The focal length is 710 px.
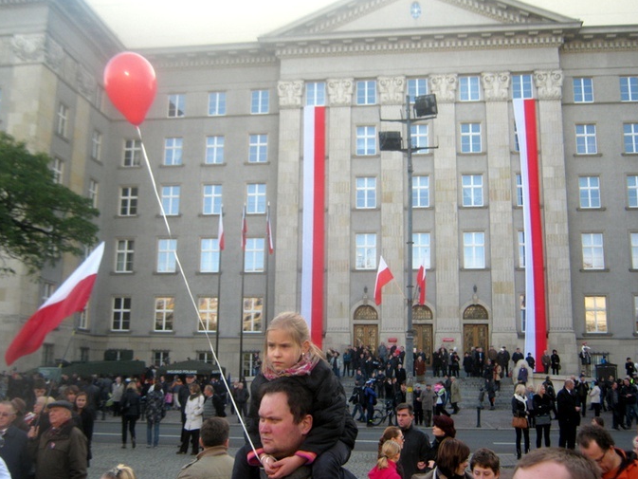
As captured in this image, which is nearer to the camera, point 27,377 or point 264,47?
point 27,377

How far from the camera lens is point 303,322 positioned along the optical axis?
13.8 ft

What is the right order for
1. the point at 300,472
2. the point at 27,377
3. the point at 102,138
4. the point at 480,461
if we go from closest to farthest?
the point at 300,472, the point at 480,461, the point at 27,377, the point at 102,138

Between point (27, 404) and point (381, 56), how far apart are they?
31.7 meters

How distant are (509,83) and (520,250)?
11046 mm

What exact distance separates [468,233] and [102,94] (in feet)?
90.5

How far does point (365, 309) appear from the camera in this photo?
148ft

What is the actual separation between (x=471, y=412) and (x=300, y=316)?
2886cm

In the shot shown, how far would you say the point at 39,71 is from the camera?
41399 millimetres

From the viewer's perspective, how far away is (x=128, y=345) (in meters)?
47.9

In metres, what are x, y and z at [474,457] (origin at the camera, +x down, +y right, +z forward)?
(2.00, 1.43, 6.50)

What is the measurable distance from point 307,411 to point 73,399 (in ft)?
39.3

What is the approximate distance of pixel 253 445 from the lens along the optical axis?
3883 mm

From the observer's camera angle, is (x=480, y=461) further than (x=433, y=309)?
No

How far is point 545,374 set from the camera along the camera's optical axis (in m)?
37.5

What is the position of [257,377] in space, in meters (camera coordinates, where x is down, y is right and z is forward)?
(0.80, -0.36, 4.15)

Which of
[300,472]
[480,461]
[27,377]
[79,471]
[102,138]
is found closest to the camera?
[300,472]

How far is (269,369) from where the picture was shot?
4055 millimetres

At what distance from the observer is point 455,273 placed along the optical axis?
147ft

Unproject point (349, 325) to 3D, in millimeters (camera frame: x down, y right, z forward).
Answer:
(5436, 1913, 44634)

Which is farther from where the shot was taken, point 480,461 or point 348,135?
point 348,135

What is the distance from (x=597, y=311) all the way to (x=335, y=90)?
22.2 m

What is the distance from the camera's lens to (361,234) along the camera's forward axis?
46.4 metres
